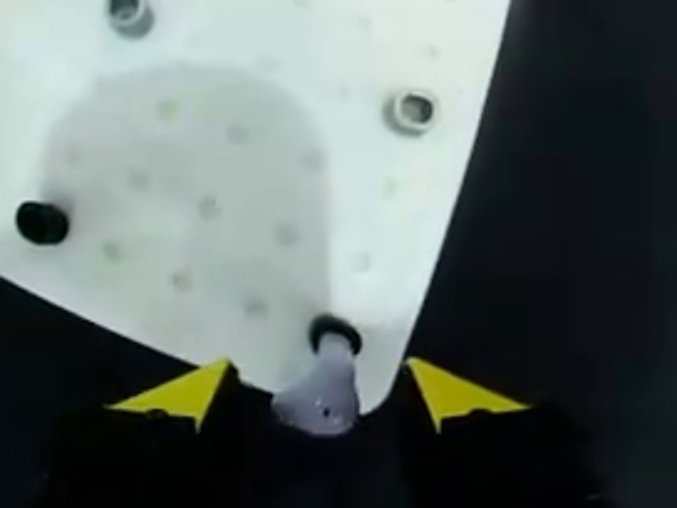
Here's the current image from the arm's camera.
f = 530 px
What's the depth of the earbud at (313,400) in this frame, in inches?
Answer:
4.0 inches
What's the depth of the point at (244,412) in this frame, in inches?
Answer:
5.5 inches
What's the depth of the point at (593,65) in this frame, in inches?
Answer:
5.8 inches
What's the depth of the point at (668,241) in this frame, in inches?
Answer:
6.0 inches
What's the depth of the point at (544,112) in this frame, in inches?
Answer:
5.7 inches
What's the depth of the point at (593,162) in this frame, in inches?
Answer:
5.8 inches
